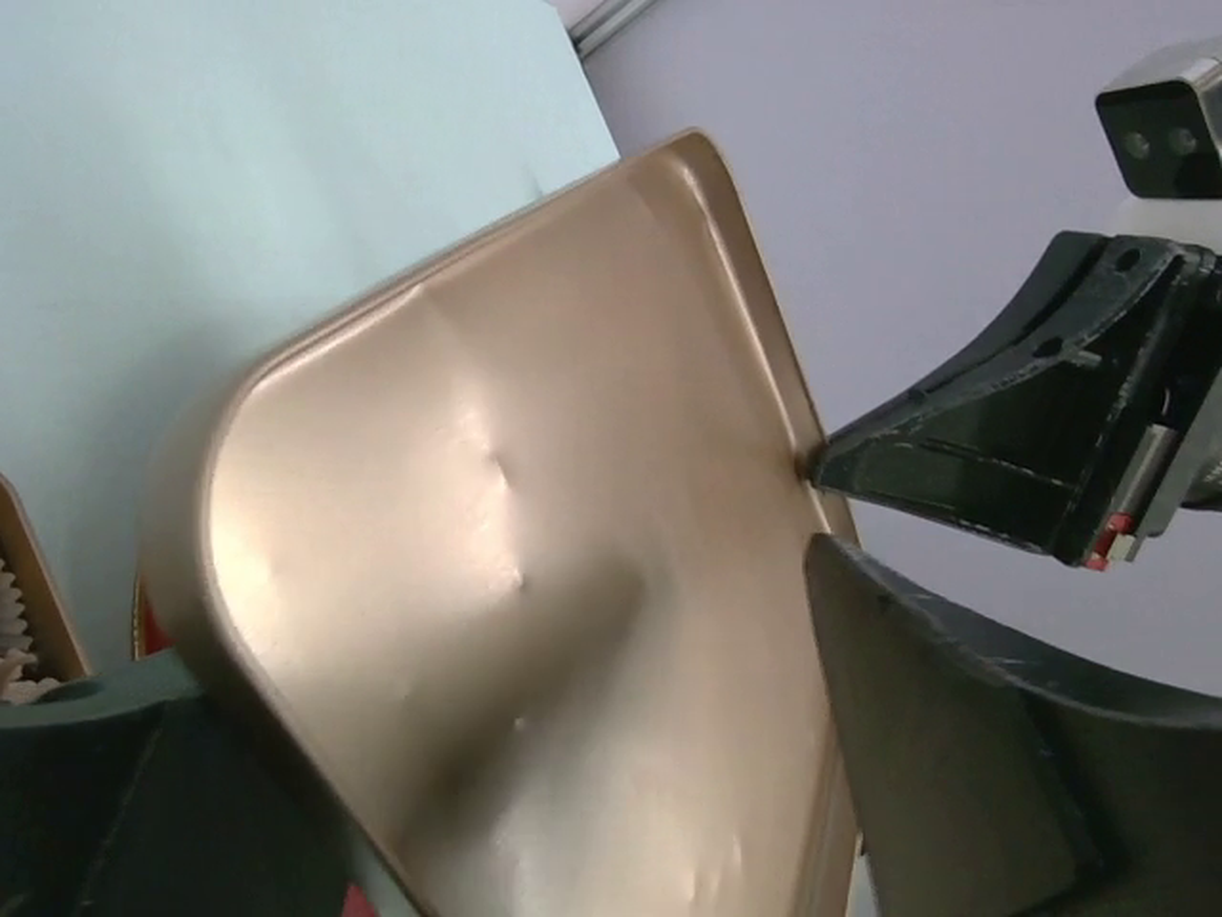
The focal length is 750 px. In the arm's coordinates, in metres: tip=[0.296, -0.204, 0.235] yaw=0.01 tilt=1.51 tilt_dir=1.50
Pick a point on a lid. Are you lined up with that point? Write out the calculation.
Lid: pixel (516, 535)
Spot straight below the gripper: (608, 552)
Offset right in the image ≈ -0.027 m
Offset up in the image ≈ -0.009 m (measured in the arm's xy plane; from this camera angle, the point appears above the landing spot)
Image right, in the arm's axes = (cos(yaw), sin(yaw)) = (cos(0.01), sin(0.01)) = (1.000, 0.010)
Image up, in the arm's axes = (-sin(yaw), cos(yaw)) = (-0.010, 1.000)
Move = offset right × image right + offset up × image up = -0.027 × (1.000, 0.010) + (-0.009) × (-0.010, 1.000) = (-0.027, -0.009) m
Target = tip + move = (0.296, -0.204) + (-0.027, -0.009) = (0.269, -0.213) m
Distance to move = √((-0.027)² + (-0.009)²) = 0.028 m
Lined up (within 0.02 m)? 0.028 ≥ 0.02, so no
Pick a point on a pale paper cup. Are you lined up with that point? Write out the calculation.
Pale paper cup: pixel (20, 621)
Spot straight below the gripper: (608, 552)
Offset right in the image ≈ -0.052 m
Offset up in the image ≈ 0.021 m (measured in the arm's xy plane; from this camera angle, the point appears below the landing spot)
Image right, in the arm's axes = (cos(yaw), sin(yaw)) = (cos(0.01), sin(0.01)) = (1.000, 0.010)
Image up, in the arm's axes = (-sin(yaw), cos(yaw)) = (-0.010, 1.000)
Move = offset right × image right + offset up × image up = -0.052 × (1.000, 0.010) + 0.021 × (-0.010, 1.000) = (-0.052, 0.020) m
Target = tip + move = (0.296, -0.204) + (-0.052, 0.020) = (0.244, -0.184) m
Distance to move = √((-0.052)² + 0.020²) = 0.056 m
Lined up (within 0.02 m)? 0.056 ≥ 0.02, so no
